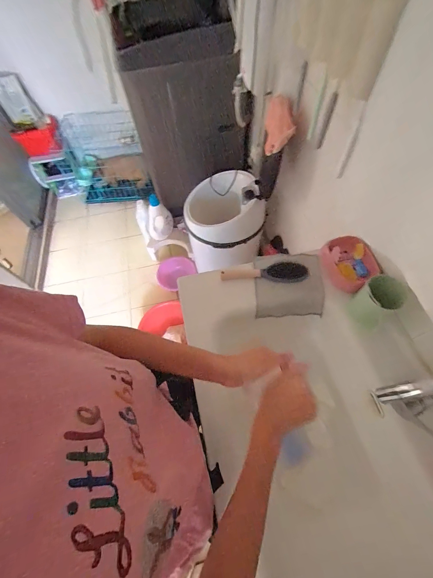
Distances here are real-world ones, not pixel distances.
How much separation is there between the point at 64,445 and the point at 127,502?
0.246 ft

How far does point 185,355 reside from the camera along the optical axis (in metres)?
0.389

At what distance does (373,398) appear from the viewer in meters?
0.548

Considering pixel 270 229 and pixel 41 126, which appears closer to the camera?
pixel 270 229

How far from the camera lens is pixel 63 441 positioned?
20.7 centimetres

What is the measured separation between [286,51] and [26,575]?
131.2 centimetres

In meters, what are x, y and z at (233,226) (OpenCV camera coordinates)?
(0.073, -0.274, 1.101)

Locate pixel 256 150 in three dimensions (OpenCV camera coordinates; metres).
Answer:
(0.186, -0.634, 1.150)

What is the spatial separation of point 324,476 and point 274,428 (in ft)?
0.887

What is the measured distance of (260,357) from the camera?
1.257 feet

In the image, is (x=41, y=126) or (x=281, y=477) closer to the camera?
(x=281, y=477)

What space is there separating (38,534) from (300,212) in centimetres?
125.3

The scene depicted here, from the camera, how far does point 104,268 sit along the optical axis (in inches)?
75.81

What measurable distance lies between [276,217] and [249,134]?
1.572ft

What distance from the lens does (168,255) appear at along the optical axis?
63.42 inches

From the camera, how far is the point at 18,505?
168 mm

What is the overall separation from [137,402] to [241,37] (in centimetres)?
101.5

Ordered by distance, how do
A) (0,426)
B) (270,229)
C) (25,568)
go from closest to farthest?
(25,568) < (0,426) < (270,229)

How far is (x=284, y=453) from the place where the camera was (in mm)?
564

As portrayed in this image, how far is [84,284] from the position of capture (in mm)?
1572

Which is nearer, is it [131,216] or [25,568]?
[25,568]

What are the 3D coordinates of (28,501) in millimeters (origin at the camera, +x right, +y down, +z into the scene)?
(-129, 146, 172)

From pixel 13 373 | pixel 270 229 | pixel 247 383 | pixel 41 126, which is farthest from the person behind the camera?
pixel 41 126
